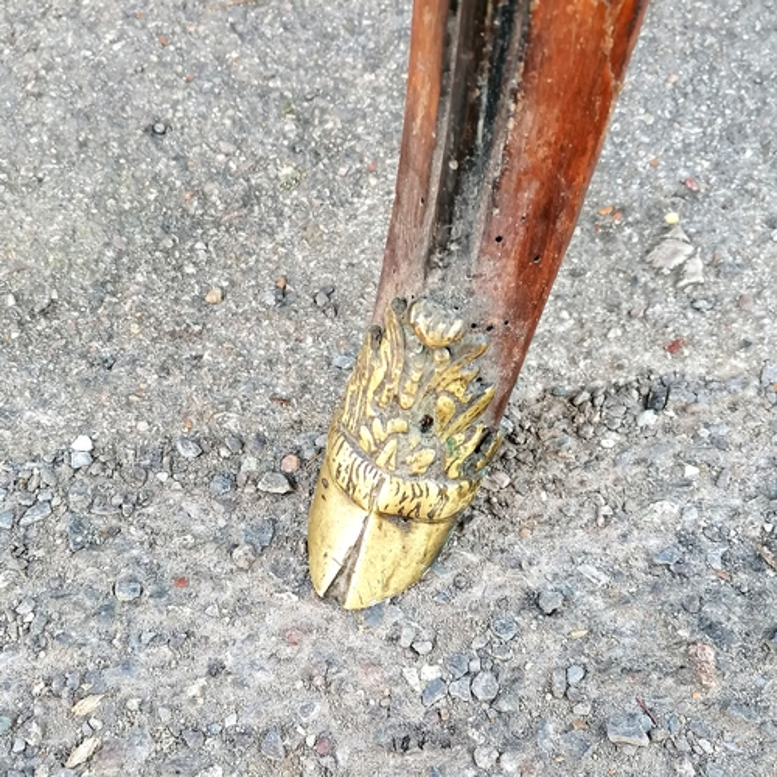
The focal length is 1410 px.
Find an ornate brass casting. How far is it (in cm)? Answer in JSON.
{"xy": [401, 454], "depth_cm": 33.7}
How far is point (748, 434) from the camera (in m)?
0.392
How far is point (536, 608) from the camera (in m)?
0.359
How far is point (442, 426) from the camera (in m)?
0.335
